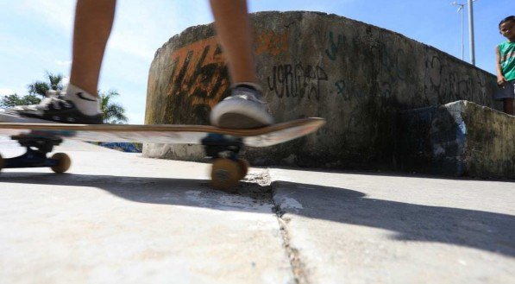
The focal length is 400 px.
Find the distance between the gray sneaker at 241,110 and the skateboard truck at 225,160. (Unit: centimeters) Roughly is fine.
Roughly 10 cm in a straight line.
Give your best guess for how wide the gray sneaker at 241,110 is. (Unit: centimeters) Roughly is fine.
Somewhere near 10 cm.
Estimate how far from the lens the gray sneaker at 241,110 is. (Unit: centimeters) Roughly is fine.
I'd say 74 cm.
